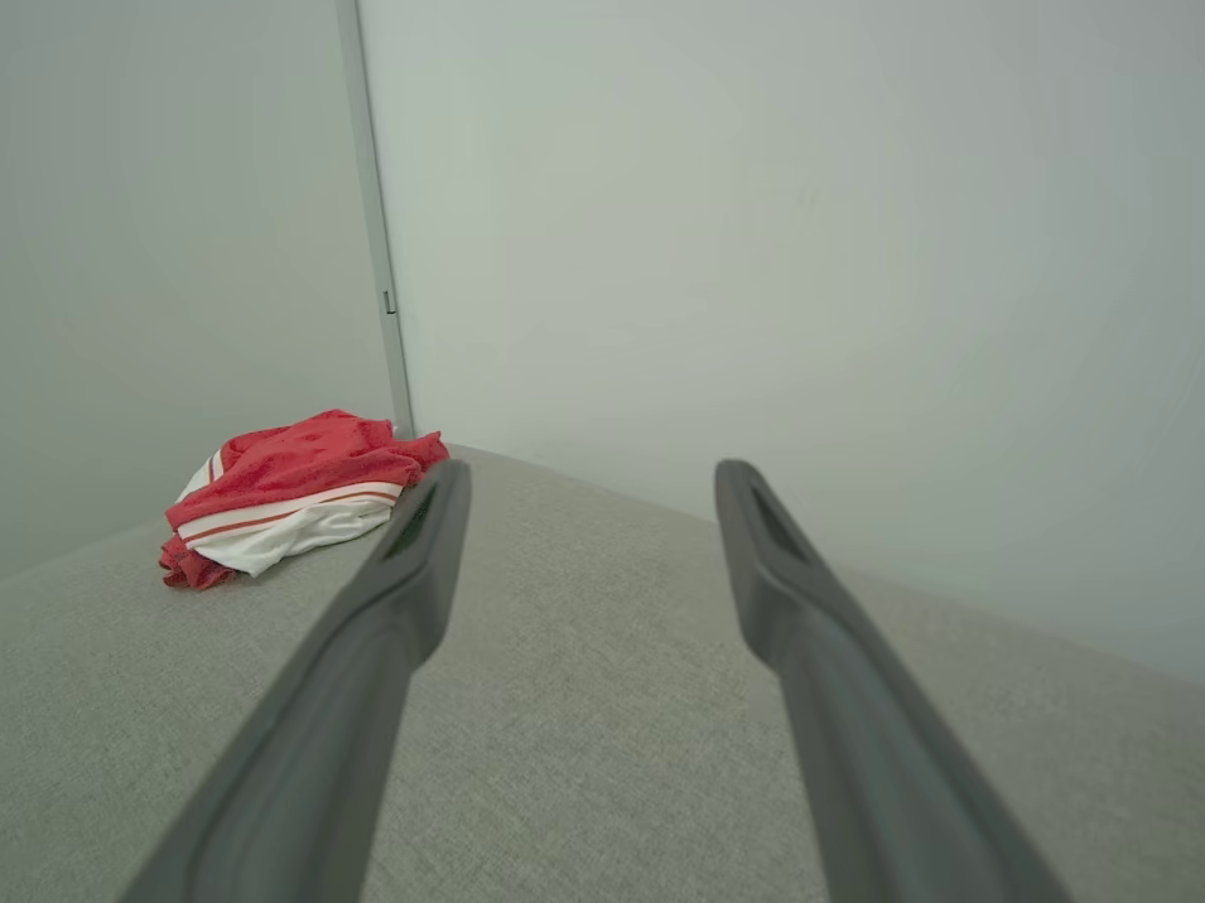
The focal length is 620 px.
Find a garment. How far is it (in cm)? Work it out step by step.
Location: (292, 491)
Endpoints: (174, 534), (438, 432)
Span in pixels = √((438 − 174)² + (534 − 432)²) = 283 px
Real span ≈ 22.3 cm
Depth = focal length × real span ÷ span in pixels = 620 × 22.3 ÷ 283 = 48.9 cm
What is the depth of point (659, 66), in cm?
61.3
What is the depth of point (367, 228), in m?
0.927
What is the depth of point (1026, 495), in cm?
50.7
